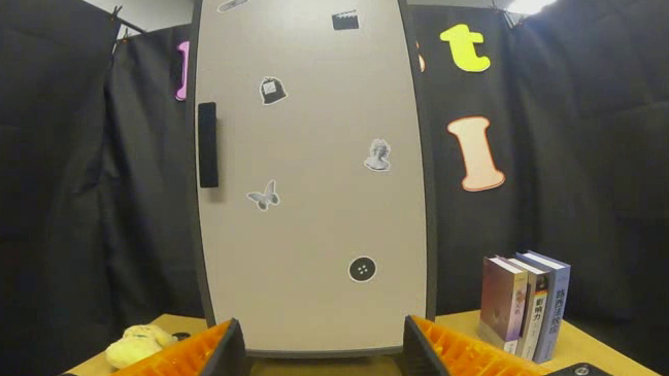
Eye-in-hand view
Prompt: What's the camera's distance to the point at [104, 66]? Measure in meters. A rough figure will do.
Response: 1.27m

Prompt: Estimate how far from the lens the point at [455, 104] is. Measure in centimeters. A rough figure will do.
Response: 120cm

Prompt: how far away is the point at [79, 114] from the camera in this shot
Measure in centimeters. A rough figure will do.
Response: 111cm

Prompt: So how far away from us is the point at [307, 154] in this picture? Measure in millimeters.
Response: 479mm

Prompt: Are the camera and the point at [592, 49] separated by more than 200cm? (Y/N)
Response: N

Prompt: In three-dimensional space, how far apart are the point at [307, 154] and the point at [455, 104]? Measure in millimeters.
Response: 928mm

